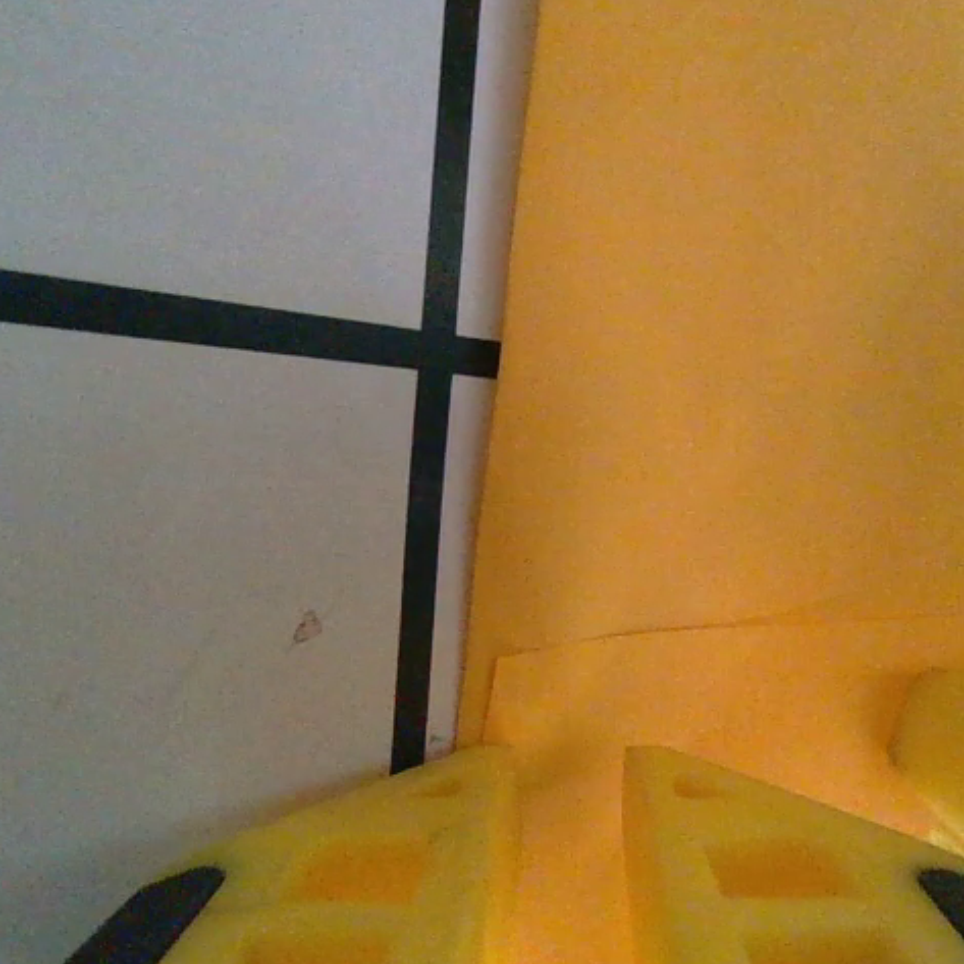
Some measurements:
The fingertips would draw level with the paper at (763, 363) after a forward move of 3.9 centimetres.
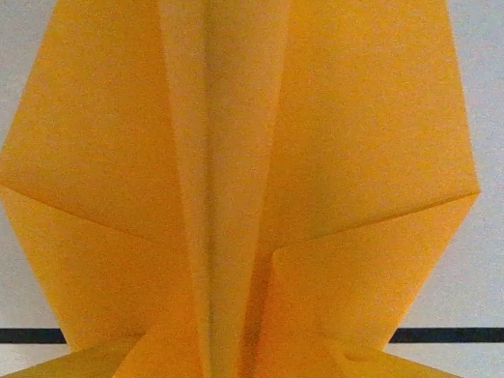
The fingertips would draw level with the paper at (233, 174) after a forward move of 0.9 centimetres.
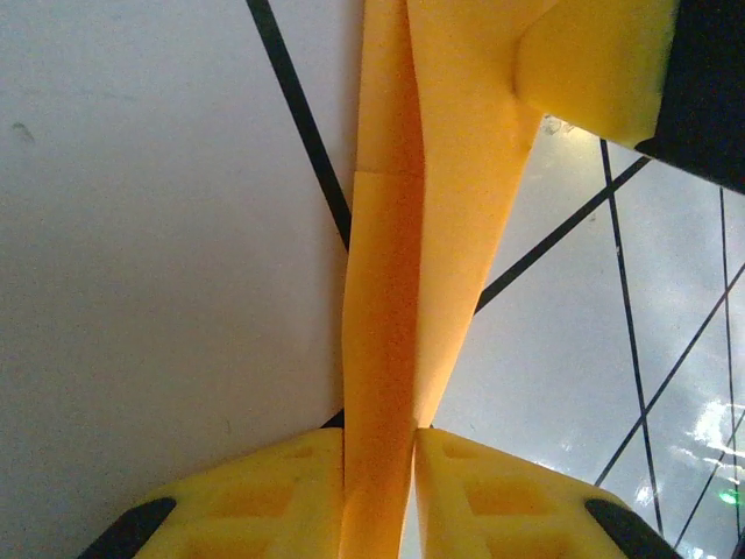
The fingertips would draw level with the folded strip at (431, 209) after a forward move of 2.0 centimetres.
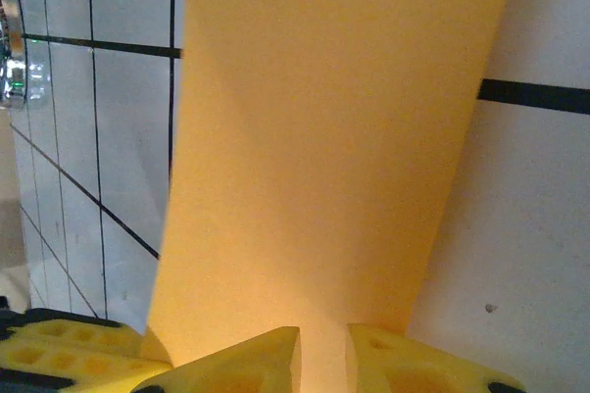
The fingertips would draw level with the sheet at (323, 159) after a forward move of 2.4 centimetres.
